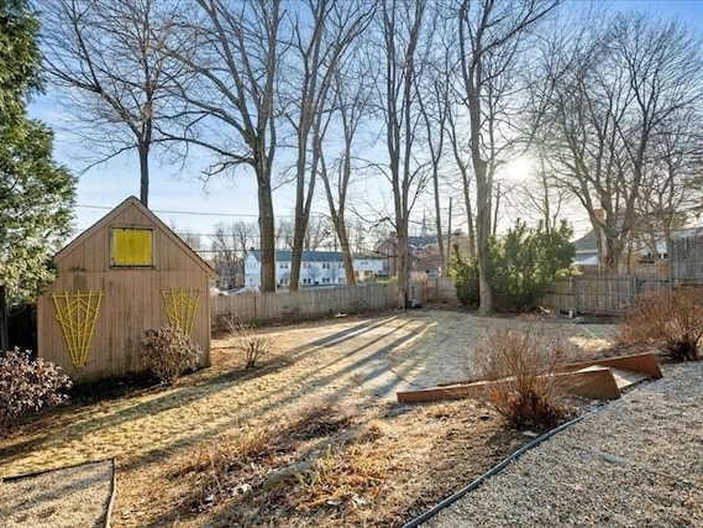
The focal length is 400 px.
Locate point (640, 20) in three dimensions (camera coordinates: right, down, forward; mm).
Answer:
(11171, -9399, 15333)

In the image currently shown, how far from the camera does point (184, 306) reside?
25.7 ft

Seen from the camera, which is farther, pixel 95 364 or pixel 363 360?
pixel 363 360

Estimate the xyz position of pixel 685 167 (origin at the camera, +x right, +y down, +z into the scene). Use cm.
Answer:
(1505, -434, 1787)

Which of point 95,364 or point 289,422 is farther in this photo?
point 95,364

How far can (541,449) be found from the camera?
303 centimetres

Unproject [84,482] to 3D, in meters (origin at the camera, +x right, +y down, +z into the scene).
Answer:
(-2.49, 2.04, 3.79)

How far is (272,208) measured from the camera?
1559 centimetres

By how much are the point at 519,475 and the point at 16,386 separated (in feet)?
18.1

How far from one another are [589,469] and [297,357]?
6803 mm

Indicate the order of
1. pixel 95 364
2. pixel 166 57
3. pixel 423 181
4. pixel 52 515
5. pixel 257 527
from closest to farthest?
pixel 257 527 → pixel 52 515 → pixel 95 364 → pixel 166 57 → pixel 423 181

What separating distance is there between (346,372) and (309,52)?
13239mm

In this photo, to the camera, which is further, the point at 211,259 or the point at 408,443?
the point at 211,259

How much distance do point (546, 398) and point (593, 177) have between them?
1860cm

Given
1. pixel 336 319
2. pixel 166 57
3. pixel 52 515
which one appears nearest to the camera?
pixel 52 515

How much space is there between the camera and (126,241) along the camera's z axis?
285 inches

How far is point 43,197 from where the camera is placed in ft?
18.0

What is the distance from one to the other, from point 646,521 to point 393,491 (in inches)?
57.2

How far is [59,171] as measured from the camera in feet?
18.8

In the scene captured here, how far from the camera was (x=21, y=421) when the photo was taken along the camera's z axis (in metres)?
5.44

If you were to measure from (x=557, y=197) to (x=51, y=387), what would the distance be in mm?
23291

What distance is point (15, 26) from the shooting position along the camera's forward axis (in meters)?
4.84

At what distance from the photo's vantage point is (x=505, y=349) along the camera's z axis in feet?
12.3
